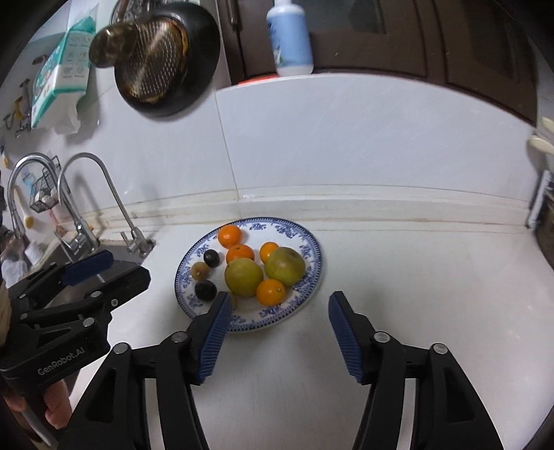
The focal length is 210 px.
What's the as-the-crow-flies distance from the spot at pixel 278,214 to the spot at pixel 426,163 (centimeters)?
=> 28 cm
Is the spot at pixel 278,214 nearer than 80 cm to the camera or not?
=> Yes
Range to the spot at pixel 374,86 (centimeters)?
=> 23 cm
